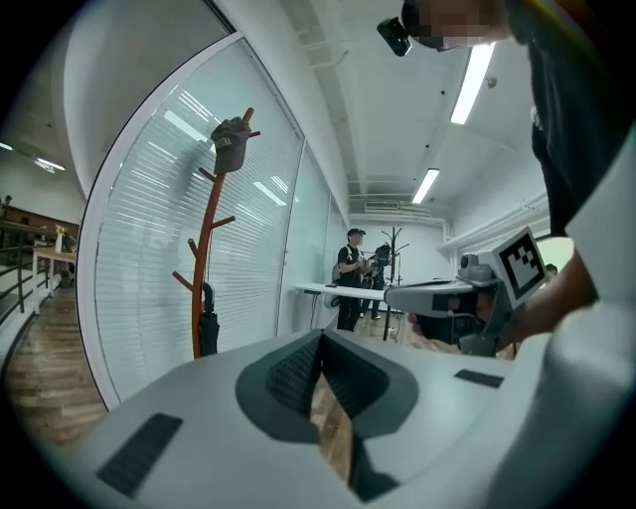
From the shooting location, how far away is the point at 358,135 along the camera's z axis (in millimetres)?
2084

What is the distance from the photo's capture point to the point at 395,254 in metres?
1.722

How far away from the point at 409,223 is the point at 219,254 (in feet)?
13.690

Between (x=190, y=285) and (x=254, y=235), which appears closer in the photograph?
(x=190, y=285)

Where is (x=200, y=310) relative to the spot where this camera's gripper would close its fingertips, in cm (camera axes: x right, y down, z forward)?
(-38.6, 12.6, 28.2)

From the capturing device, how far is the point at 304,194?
1.396m

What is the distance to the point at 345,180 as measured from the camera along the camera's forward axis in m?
3.228

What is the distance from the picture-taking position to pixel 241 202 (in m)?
0.718

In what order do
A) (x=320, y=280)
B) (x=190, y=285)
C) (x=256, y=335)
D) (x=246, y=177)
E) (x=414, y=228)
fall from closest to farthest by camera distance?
1. (x=190, y=285)
2. (x=246, y=177)
3. (x=256, y=335)
4. (x=320, y=280)
5. (x=414, y=228)

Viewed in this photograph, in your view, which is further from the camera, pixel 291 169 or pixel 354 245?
pixel 354 245

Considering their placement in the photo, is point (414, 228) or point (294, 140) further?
point (414, 228)

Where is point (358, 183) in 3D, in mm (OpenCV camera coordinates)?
(989, -1768, 3433)

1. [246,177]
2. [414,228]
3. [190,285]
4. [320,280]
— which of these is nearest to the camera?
[190,285]

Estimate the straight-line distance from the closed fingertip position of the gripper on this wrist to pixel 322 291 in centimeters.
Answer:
116.2

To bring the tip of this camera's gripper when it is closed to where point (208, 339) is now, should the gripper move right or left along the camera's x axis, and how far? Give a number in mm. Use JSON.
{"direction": "left", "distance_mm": 360}

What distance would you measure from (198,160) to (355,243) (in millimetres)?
1914

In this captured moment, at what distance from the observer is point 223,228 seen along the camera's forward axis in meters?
0.627

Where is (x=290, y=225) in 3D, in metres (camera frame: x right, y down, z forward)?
(-0.224, -0.241, 1.191)

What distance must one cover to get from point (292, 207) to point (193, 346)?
1.113 meters

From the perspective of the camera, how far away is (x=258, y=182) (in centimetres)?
81.8

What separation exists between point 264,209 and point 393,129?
99.32 inches

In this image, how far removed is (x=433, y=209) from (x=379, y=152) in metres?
2.233

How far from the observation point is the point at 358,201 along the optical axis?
389.2 centimetres

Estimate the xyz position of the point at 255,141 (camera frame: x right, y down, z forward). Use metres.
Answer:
(-0.373, -0.680, 0.735)

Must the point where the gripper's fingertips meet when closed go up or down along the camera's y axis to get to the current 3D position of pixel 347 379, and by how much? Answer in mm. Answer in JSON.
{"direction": "down", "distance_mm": 20}

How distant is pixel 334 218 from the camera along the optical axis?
2.505 metres

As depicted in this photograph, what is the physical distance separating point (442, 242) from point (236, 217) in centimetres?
444.2
